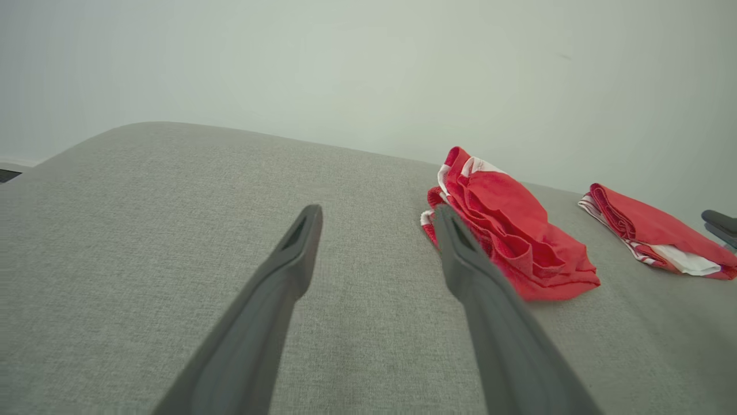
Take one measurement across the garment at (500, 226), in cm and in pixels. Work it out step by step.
Physical size ≈ 18.1 cm
Endpoints: (434, 187), (597, 285)
Size in pixels = √((597 - 434)² + (285 - 187)²) = 190 px
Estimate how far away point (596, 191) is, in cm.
41.4
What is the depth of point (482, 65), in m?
0.52
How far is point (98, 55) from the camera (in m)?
0.46
